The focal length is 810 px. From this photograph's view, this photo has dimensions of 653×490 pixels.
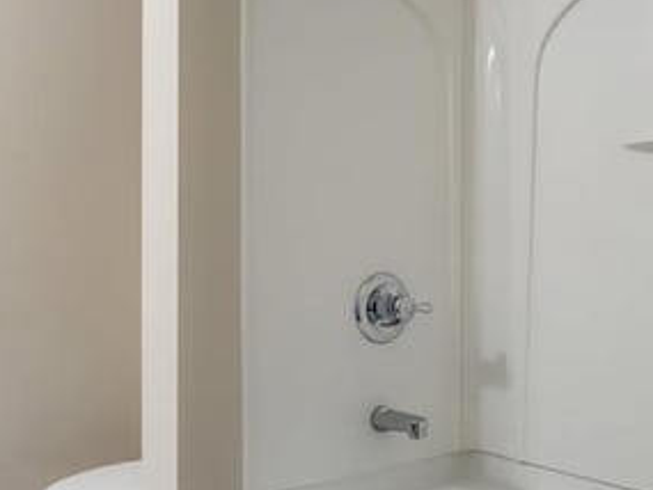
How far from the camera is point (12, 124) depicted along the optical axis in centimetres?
250

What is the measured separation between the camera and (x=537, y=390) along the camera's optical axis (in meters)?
2.01

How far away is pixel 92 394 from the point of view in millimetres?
2666

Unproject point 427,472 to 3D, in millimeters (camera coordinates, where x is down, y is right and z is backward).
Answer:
(591, 263, -2093)

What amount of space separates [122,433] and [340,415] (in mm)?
1095

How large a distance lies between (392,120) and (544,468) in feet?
3.10

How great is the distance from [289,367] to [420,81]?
81 cm

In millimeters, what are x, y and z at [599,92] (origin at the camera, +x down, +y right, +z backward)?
(-356, 638, -1875)

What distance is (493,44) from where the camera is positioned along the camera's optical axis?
2123 mm

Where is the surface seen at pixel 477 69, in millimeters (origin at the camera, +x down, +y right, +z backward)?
(-470, 407, -2163)

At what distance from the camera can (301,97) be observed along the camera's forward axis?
1.87m

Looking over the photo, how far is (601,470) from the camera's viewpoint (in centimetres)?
186

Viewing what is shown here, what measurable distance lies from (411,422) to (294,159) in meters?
0.68

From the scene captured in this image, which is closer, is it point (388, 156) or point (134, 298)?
point (388, 156)

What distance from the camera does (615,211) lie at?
72.5 inches

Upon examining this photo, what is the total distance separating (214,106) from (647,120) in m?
0.95

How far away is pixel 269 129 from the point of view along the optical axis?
1816 millimetres

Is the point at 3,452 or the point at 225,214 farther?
the point at 3,452

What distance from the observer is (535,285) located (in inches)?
79.4

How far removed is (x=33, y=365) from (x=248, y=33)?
135cm
